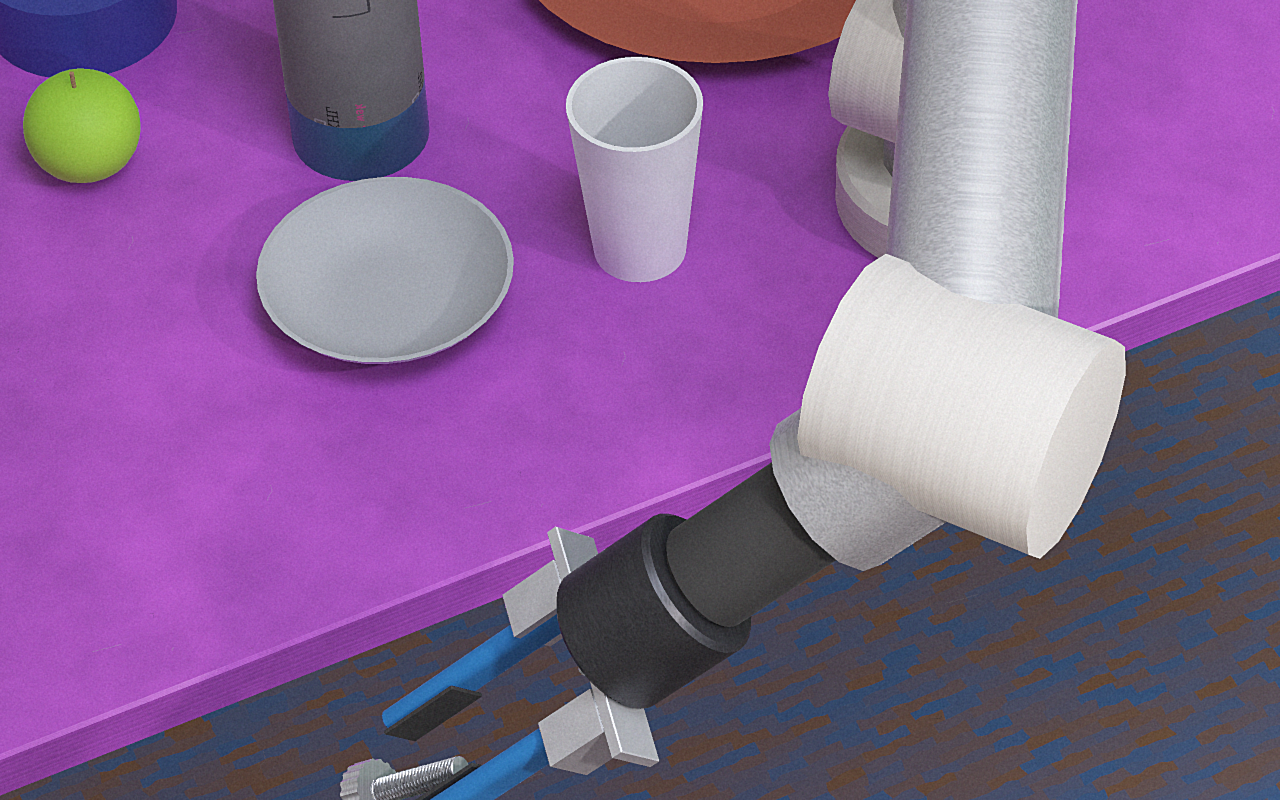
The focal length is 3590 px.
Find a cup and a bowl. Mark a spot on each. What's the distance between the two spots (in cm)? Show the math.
Cup: pixel (636, 162), depth ≈ 182.3 cm
Bowl: pixel (385, 270), depth ≈ 190.8 cm
Gap across the image ≈ 14.3 cm
Depth gap = 190.8 − 182.3 = 8.5 cm
Total distance = √(gap across the image² + depth gap²) = √(14.3² + 8.5²) = 16.6 cm
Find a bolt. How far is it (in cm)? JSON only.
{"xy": [392, 783], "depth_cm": 154.2}
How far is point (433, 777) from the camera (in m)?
1.53
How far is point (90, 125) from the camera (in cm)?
192.3
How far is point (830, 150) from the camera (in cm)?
196.5
